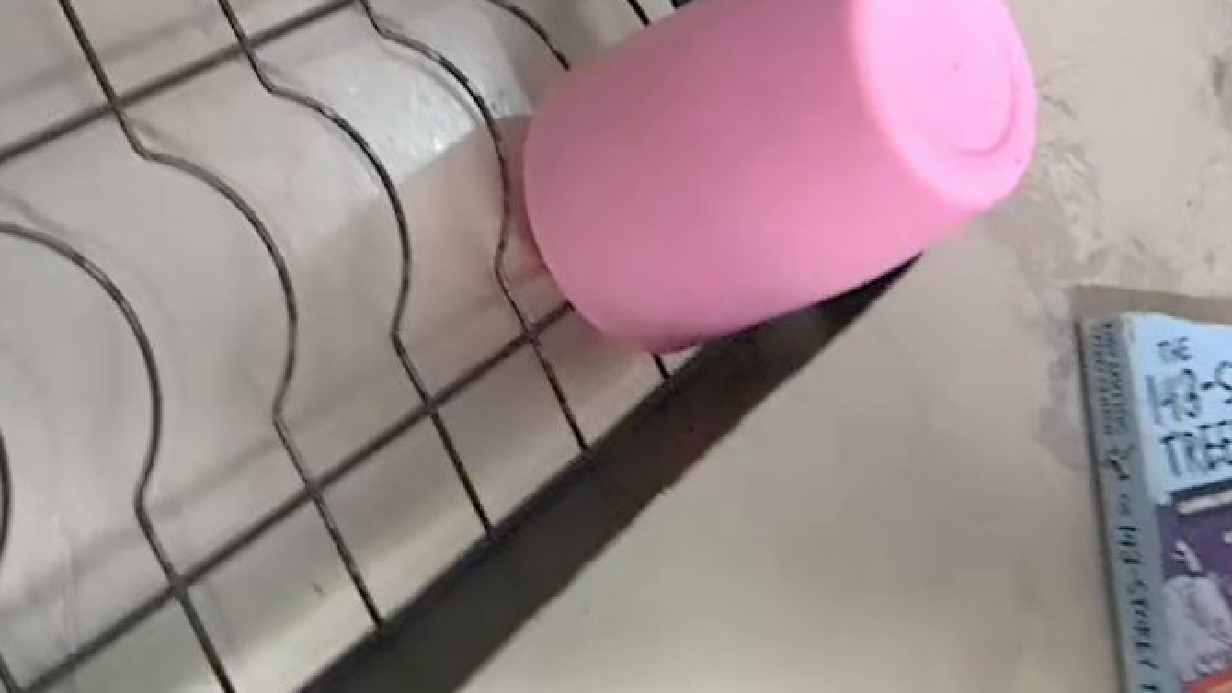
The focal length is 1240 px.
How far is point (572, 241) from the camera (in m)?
0.314
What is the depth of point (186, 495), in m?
0.272
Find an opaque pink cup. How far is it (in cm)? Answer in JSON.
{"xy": [806, 122], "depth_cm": 25.8}
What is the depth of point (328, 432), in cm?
29.2
